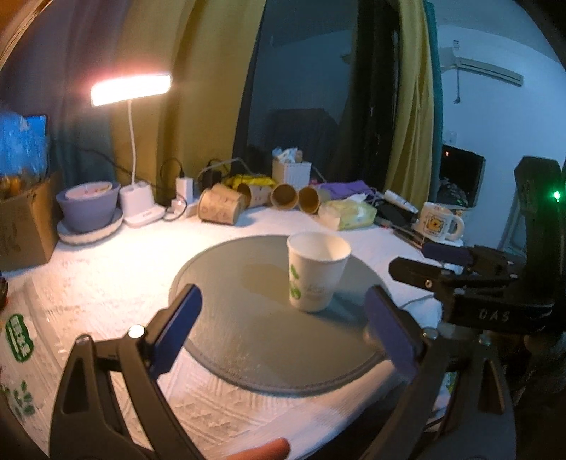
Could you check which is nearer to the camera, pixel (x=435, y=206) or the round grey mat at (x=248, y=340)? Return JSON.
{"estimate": "round grey mat at (x=248, y=340)"}
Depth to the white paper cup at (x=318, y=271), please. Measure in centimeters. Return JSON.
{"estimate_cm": 21.7}
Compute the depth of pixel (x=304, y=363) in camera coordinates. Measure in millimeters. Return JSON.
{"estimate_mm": 184}
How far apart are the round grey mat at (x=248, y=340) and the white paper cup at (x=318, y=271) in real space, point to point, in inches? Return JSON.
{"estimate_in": 4.1}
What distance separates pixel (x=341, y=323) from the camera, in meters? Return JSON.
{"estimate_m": 0.237}
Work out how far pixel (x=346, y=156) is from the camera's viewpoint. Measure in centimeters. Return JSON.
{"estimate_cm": 123.1}
